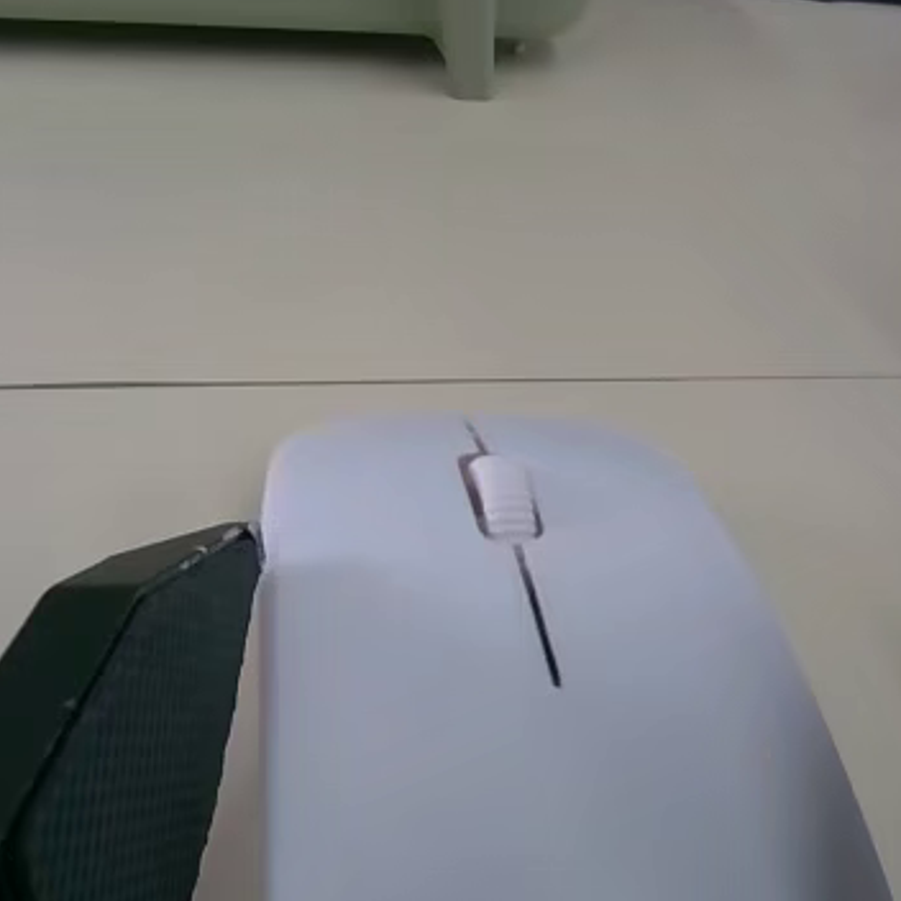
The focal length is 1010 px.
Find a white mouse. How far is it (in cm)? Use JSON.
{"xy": [572, 856], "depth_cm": 8.4}
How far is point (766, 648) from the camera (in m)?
0.11
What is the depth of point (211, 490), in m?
0.14
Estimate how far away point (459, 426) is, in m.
0.14
